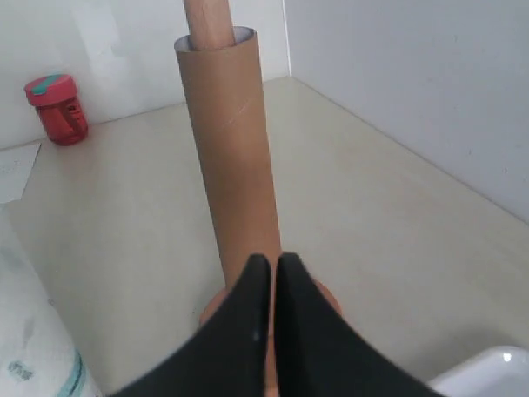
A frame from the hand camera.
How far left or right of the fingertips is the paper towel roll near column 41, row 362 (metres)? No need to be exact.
0.14 m left
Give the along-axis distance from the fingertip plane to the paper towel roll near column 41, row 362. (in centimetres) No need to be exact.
11 cm
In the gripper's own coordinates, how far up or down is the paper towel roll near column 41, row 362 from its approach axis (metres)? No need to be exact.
0.13 m down
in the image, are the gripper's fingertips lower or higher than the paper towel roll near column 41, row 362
higher
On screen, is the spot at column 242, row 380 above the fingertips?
no
